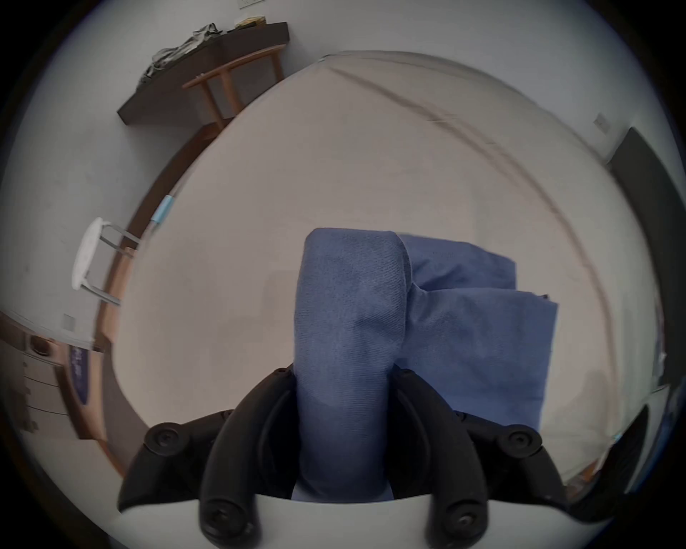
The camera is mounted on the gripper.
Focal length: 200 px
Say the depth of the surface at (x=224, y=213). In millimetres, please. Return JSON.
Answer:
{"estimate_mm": 212}
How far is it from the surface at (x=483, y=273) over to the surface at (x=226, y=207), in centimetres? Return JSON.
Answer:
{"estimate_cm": 29.4}
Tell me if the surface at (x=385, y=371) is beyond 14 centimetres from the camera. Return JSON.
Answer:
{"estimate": false}
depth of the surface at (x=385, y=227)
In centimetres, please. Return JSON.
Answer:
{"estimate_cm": 19.3}
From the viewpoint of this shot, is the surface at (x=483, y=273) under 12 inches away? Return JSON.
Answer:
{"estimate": true}
